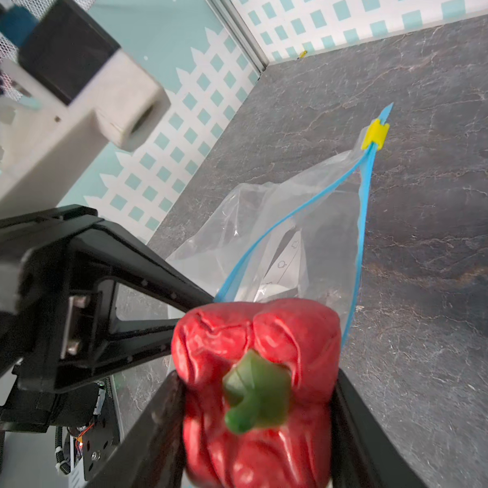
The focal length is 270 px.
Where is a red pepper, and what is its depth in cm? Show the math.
Position in the image: (279, 334)
Opposite edges: (186, 393), (332, 393)
Size in pixels = 332 − 186 = 146 px
Actual size ≈ 4.5 cm
Depth = focal length × actual size ÷ size in pixels = 270 × 4.5 ÷ 146 = 8.3 cm
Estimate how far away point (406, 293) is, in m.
0.250
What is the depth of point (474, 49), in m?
0.324
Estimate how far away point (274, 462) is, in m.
0.076
